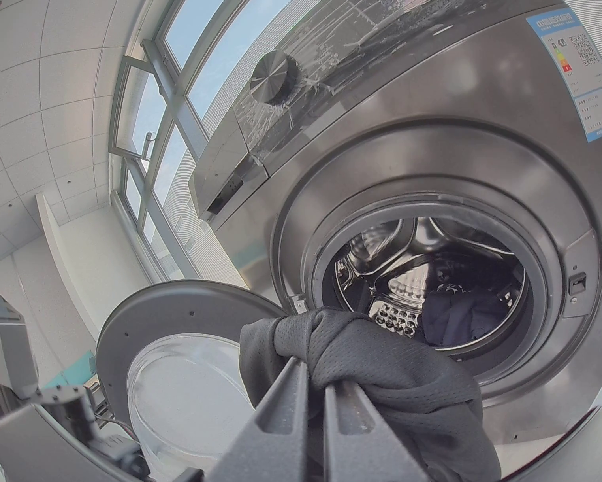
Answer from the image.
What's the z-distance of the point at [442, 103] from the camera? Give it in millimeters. Around 123 mm
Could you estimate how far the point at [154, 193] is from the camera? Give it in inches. Around 91.2 in
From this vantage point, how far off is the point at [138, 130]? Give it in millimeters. Around 1930 mm
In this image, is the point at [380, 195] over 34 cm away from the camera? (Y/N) N
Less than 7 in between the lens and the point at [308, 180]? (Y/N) N
